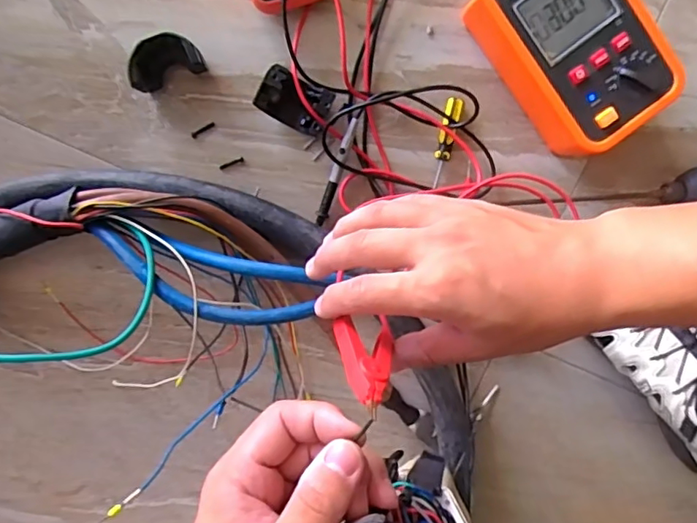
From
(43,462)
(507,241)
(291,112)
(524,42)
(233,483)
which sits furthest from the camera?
(43,462)

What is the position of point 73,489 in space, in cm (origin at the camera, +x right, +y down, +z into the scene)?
(-26.2, 21.8, 52.0)

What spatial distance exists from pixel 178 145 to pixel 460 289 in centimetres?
32.1

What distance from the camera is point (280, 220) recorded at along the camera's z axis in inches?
17.99

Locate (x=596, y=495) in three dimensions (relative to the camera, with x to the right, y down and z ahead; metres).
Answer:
(0.249, 0.235, 0.546)

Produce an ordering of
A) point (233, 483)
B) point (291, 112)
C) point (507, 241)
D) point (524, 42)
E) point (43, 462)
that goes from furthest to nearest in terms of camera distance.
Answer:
point (43, 462) > point (291, 112) > point (524, 42) > point (507, 241) > point (233, 483)

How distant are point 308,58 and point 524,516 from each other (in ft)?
1.596

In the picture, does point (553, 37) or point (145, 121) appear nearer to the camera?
point (553, 37)

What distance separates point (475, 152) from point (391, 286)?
24.8 centimetres

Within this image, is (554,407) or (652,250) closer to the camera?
(652,250)

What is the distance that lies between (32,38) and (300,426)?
422mm

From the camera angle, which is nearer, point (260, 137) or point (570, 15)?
point (570, 15)

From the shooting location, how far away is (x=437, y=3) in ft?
1.549

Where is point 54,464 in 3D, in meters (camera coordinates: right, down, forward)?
(-0.280, 0.193, 0.520)

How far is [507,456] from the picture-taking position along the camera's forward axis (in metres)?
0.535

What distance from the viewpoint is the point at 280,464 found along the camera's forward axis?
0.257m

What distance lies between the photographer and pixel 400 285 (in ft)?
0.874

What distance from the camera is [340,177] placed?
47.4cm

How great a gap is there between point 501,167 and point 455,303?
267mm

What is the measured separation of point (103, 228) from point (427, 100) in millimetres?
284

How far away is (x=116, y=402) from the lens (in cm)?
51.0

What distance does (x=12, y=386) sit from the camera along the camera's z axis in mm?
504

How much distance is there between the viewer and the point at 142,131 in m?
0.475
